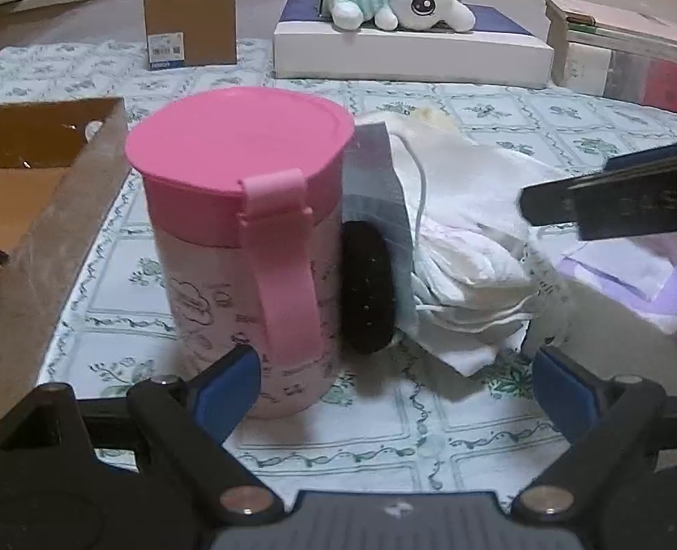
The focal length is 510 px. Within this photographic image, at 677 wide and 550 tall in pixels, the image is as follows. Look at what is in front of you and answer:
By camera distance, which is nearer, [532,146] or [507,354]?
[507,354]

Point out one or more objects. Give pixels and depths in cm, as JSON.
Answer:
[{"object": "pink strap", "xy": [288, 286], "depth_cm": 18.3}, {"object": "small brown carton", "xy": [191, 21], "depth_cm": 58.6}, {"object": "green-patterned tablecloth", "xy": [548, 123], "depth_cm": 51.6}, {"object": "open brown cardboard tray", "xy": [33, 233], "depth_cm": 24.8}, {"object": "flat white box", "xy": [411, 55], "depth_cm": 57.7}, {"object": "black round puff", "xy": [366, 294], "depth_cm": 23.3}]

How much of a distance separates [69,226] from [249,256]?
0.617 ft

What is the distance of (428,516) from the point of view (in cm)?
6.0

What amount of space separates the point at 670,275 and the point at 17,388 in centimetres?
33.8

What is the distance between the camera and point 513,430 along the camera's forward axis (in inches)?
9.39

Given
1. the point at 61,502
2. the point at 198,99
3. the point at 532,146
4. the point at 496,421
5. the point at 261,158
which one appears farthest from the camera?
the point at 532,146

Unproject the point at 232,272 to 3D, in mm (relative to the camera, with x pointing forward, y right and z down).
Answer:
(188, -39, -1)

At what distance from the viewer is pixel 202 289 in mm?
198

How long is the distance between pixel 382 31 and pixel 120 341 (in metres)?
0.47

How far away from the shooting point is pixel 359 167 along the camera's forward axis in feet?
0.69

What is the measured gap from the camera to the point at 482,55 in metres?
0.58

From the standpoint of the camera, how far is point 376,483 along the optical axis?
0.22 metres

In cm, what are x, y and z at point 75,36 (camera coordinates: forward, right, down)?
(74.9, -47.9, -40.2)

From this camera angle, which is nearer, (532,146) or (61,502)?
(61,502)

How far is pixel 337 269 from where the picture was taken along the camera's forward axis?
227 millimetres

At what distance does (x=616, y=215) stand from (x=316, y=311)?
112 mm

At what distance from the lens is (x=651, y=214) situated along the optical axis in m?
0.14
